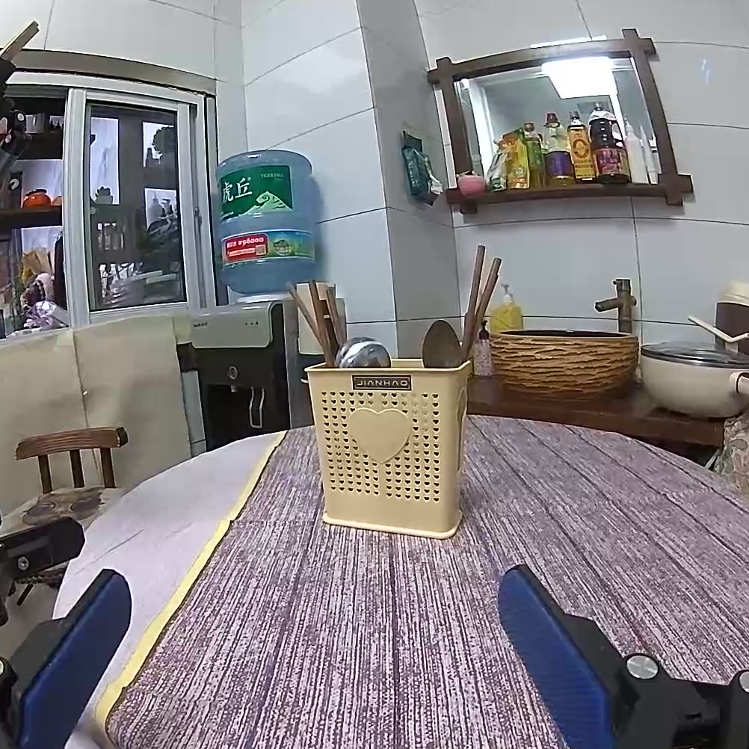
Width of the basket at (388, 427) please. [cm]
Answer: approximately 13.3 centimeters
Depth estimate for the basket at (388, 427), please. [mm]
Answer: approximately 393 millimeters
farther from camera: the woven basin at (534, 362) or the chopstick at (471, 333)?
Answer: the woven basin
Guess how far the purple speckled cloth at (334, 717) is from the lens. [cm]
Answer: approximately 21.4 centimeters
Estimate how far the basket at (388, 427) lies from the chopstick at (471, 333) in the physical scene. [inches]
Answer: approximately 4.6 inches
